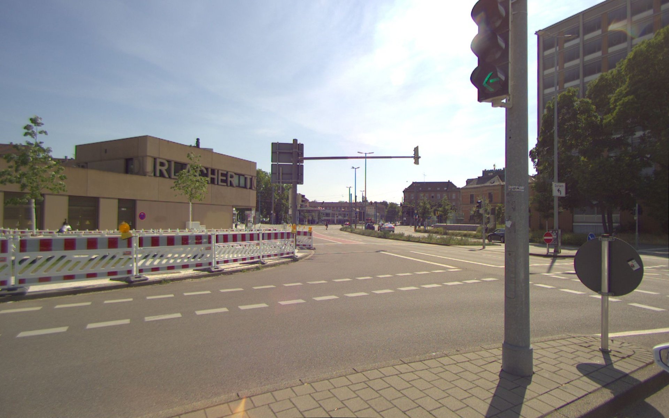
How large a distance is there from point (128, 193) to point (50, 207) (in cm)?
484

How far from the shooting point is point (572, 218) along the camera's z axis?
5071 cm

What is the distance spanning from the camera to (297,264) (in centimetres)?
1207

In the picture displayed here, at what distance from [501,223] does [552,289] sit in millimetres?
5685

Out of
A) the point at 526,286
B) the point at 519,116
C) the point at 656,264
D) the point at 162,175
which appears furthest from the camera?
the point at 162,175

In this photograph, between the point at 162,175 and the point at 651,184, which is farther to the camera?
the point at 651,184

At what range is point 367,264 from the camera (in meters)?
11.7

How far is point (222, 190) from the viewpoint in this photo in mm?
32598

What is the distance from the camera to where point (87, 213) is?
22.2 m

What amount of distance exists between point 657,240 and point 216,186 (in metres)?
40.2

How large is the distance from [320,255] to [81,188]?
55.4 feet

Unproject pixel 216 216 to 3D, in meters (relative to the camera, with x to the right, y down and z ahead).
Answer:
(-11.26, 0.46, 32.00)

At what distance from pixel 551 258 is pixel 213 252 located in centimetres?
1504

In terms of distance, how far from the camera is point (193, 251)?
14.9 metres

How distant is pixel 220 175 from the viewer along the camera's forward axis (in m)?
32.4

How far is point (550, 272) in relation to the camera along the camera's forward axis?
10.4 metres

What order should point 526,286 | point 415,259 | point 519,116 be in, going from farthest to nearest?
point 415,259 > point 526,286 > point 519,116

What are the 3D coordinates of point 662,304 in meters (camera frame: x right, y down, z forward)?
(5.93, 1.64, 6.24)

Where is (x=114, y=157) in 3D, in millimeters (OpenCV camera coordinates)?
(-17418, -4044, 26855)

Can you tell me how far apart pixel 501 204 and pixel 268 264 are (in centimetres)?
977

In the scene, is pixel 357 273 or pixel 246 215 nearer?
pixel 357 273

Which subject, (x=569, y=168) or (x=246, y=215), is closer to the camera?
(x=569, y=168)

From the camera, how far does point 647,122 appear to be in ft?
101
